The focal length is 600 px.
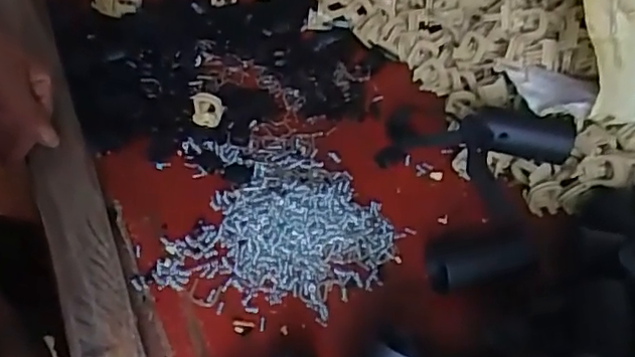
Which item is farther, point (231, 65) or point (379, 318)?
point (231, 65)

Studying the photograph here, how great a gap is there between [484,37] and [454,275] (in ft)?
0.690

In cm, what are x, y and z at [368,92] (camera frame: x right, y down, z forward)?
(4.2, -7.3, 52.0)

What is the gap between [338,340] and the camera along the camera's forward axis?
0.362 m

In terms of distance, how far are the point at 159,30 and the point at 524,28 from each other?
29.6cm

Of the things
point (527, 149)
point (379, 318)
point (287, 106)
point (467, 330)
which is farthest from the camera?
point (287, 106)

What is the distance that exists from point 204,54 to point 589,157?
1.006 ft

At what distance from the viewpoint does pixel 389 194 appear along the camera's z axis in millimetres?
445

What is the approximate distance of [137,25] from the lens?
52.6cm

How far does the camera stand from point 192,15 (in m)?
0.547

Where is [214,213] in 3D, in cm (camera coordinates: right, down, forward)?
(-7.3, 2.5, 41.8)

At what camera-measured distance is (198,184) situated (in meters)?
0.436

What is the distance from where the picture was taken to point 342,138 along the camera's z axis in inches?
18.82

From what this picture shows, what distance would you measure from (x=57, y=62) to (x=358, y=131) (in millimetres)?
248

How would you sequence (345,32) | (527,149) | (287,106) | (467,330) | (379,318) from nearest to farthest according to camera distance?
1. (467,330)
2. (379,318)
3. (527,149)
4. (287,106)
5. (345,32)

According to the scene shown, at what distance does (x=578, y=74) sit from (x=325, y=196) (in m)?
0.210

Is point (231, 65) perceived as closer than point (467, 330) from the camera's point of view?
No

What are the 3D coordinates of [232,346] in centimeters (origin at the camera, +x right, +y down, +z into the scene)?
(-5.2, 10.3, 35.8)

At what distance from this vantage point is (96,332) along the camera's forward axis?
34.1 cm

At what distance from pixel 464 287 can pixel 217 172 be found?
0.623ft

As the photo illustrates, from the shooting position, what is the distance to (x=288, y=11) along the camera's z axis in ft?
1.848

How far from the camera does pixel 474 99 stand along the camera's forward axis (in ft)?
1.589

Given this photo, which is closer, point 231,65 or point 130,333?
point 130,333
